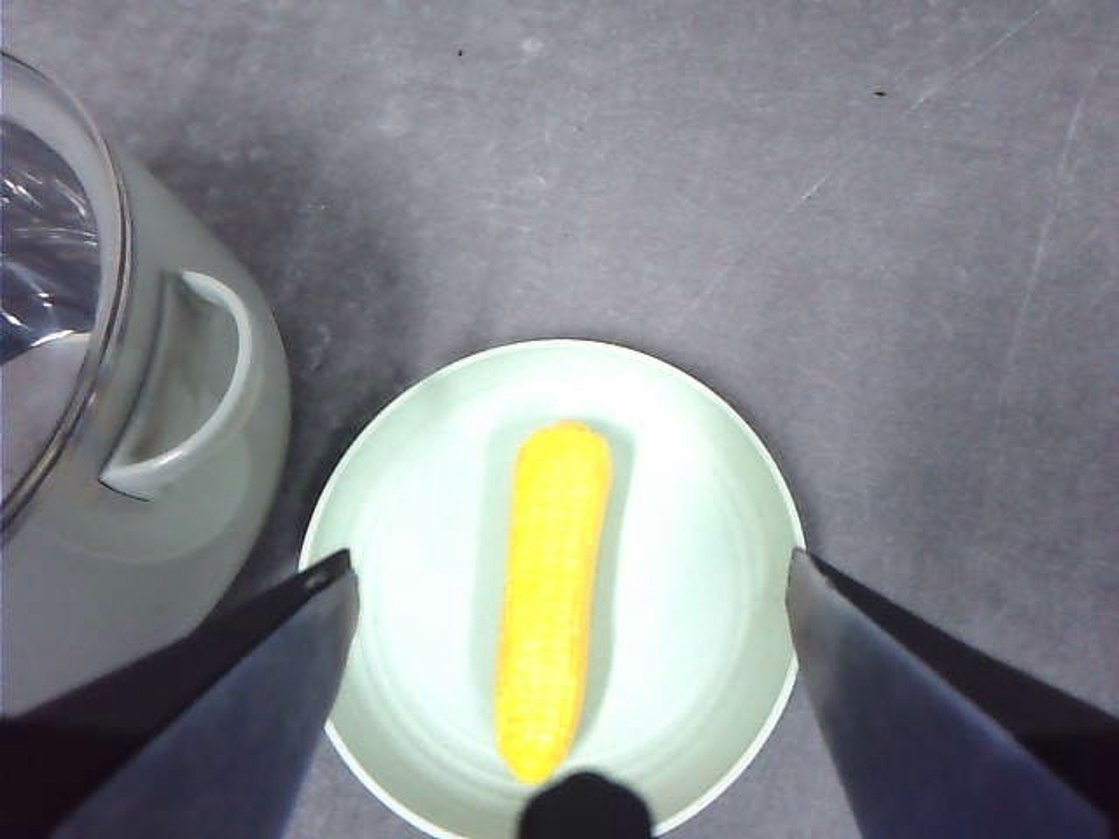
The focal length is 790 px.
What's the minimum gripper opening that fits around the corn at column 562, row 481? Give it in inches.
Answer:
1.2
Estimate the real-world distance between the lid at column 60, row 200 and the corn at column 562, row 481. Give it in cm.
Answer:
23.7
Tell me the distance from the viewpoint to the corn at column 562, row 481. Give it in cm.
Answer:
30.9
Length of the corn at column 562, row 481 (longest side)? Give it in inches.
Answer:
5.3
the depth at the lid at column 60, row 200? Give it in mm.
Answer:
326
